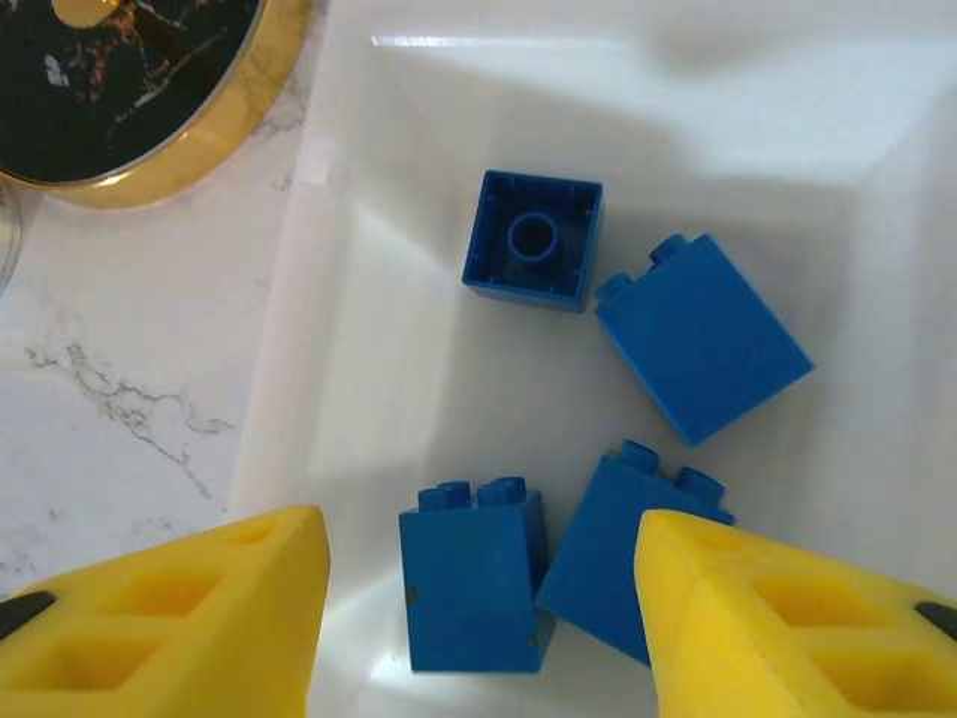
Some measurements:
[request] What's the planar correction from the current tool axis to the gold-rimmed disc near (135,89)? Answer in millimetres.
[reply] 121 mm left; 55 mm up
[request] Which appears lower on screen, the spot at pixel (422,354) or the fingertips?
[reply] the fingertips
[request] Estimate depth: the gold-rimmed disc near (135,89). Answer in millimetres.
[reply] 199 mm
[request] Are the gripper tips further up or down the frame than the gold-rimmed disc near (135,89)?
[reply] down
